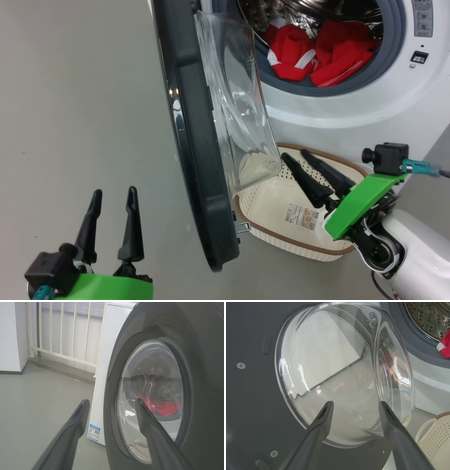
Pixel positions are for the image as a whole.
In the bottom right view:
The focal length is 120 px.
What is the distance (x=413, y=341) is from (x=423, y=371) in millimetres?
111

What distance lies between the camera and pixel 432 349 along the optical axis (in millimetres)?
320

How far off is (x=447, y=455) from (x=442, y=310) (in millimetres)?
626

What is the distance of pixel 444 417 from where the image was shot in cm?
34.6

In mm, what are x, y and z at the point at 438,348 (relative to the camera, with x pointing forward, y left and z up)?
(300, -290, 110)

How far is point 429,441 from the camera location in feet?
1.183

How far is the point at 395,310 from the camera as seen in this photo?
0.322m

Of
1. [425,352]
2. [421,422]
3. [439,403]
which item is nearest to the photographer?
[425,352]

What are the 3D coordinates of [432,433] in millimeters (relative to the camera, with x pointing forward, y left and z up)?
(360, -342, -171)

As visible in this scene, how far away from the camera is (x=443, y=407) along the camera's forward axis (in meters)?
0.383

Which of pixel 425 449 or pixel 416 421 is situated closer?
pixel 425 449

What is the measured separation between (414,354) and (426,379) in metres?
0.103

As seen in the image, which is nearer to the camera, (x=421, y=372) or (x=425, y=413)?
(x=421, y=372)

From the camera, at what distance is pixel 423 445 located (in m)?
0.350

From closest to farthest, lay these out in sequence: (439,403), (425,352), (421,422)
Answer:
(425,352) → (439,403) → (421,422)

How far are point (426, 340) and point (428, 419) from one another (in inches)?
15.18

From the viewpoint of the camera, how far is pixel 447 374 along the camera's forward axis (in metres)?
0.297

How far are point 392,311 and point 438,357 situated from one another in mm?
187

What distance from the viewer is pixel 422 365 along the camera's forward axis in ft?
1.157

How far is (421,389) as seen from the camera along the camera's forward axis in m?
0.416

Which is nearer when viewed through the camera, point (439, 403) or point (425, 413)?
point (439, 403)

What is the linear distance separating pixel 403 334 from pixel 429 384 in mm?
194

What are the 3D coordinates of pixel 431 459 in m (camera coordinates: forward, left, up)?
(0.368, -0.359, -0.283)
